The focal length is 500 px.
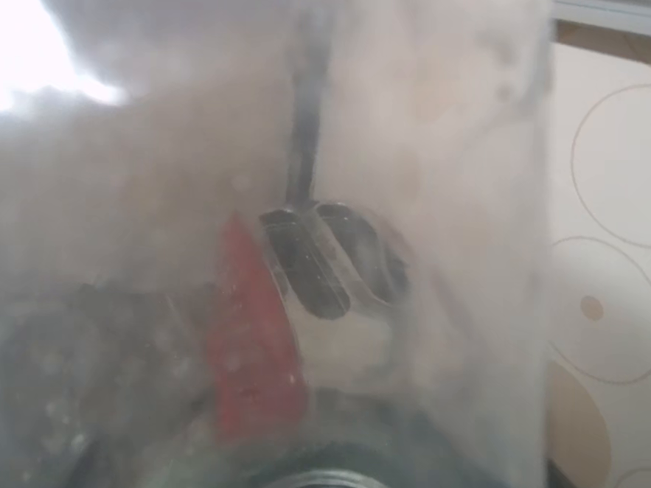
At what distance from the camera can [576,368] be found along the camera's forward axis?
0.430 meters

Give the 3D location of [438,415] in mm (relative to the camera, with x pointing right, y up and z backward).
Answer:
(12, -16, -57)

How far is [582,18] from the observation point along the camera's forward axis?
0.320 m

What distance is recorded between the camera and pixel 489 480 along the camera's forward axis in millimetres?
75

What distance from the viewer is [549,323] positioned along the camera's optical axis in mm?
444

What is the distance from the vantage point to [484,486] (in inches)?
2.93

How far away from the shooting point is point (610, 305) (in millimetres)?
394

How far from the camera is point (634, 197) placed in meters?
0.360

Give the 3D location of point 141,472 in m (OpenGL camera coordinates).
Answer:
(-0.018, -0.020, -0.051)

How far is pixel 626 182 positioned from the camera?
361mm

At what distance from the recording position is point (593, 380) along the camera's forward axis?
1.375ft

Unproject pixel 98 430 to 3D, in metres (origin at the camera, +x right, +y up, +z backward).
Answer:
(-0.025, -0.018, -0.055)
